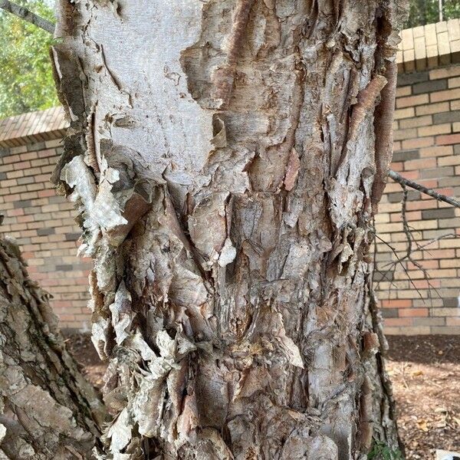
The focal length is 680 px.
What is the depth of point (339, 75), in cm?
183.9
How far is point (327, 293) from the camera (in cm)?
190.2
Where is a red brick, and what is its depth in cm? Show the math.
Location: (413, 312)
Edges: (399, 313), (428, 312)
Size in pixels = √((428 - 399)² + (313 - 312)²) = 29 px
Actual size ≈ 19.0 cm
Distance from the camera = focal length × actual size / size in pixels = 680 × 19.0 / 29 = 445.5 cm
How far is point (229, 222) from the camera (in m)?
1.830
